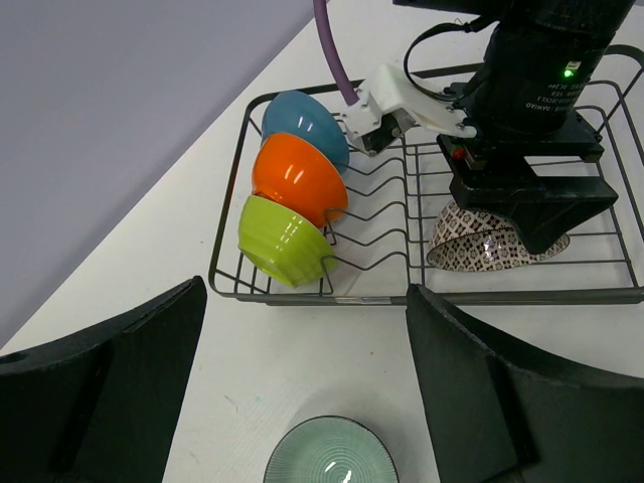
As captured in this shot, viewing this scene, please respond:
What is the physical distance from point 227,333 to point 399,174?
0.29 m

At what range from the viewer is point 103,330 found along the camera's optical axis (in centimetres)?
9.4

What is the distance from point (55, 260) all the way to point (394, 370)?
47.7 centimetres

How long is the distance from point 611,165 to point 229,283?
0.47m

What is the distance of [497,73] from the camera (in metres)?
0.22

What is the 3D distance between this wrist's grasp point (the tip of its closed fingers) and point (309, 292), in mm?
311

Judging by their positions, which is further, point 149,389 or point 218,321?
point 218,321

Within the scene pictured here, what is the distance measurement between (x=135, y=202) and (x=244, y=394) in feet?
1.15

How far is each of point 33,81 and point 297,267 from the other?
0.36 meters

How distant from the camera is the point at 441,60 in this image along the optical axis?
0.58 meters

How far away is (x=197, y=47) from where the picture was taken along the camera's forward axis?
56.2 centimetres

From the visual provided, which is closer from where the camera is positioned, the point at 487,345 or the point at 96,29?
the point at 487,345

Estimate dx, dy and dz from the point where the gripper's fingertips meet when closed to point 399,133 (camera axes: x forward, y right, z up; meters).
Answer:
(0.097, 0.056, 0.087)

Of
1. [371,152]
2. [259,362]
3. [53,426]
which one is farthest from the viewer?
[259,362]

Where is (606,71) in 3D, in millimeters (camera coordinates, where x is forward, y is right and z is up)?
(498, 365, 220)

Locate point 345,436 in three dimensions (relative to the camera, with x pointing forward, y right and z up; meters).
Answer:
(0.349, 0.022, -0.171)

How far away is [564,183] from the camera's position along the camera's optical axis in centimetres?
25.0

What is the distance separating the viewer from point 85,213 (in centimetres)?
54.4

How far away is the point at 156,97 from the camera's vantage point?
548 millimetres

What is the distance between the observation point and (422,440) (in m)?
0.36

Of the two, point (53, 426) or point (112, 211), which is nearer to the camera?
point (53, 426)

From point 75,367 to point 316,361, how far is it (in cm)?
36.6

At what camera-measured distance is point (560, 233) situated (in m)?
0.28

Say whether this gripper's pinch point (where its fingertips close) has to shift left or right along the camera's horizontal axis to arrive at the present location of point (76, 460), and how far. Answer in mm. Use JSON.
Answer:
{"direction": "left", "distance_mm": 40}

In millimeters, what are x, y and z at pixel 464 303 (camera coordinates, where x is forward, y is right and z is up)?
(404, 148, -61)

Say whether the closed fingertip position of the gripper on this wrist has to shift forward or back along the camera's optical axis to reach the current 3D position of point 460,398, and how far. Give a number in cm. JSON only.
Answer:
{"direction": "back", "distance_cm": 5.8}

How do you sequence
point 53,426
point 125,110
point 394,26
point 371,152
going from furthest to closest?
point 394,26
point 125,110
point 371,152
point 53,426
